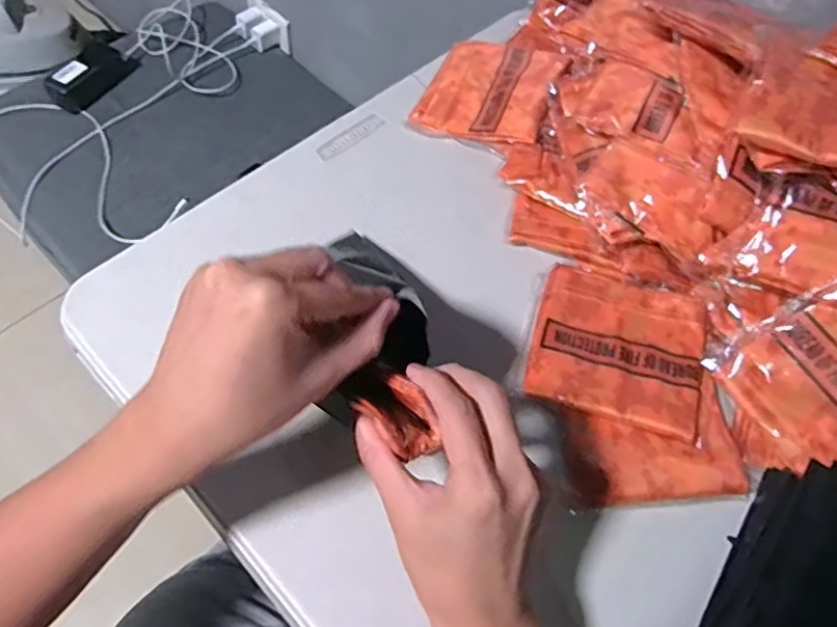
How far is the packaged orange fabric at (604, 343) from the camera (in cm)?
48.1
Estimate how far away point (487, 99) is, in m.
0.594
